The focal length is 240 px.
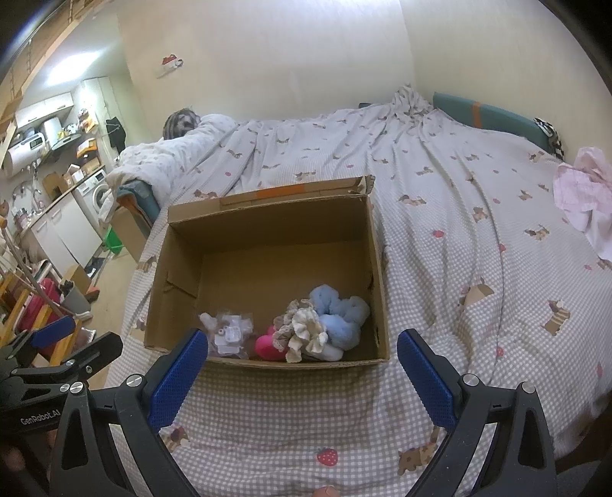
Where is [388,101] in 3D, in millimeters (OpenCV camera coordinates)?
(624, -1215, 1350)

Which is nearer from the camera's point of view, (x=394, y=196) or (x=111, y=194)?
(x=394, y=196)

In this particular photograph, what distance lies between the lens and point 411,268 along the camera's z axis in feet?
1.13

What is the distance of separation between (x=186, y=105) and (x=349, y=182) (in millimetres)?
1697

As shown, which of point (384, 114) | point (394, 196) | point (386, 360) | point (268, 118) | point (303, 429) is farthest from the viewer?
point (268, 118)

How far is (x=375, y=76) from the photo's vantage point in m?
1.23

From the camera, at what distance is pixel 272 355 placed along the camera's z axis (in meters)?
0.28

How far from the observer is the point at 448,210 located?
422 millimetres

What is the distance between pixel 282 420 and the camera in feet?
0.74

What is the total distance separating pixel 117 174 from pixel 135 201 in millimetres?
133

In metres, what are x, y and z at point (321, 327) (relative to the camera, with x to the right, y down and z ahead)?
(0.017, 0.062, 0.229)

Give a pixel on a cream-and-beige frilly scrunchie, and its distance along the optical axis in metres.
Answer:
(302,332), 0.230 metres

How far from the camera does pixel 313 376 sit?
25.3cm

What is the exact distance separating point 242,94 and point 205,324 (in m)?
1.70

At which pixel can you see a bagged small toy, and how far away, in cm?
(231, 332), 29.0 cm

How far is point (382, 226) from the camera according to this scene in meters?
0.42

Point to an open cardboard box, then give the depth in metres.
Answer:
[179,267], 0.327 metres

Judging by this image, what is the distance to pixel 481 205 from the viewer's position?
1.362ft

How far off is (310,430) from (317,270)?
21.8 cm

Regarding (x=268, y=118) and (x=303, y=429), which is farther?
(x=268, y=118)
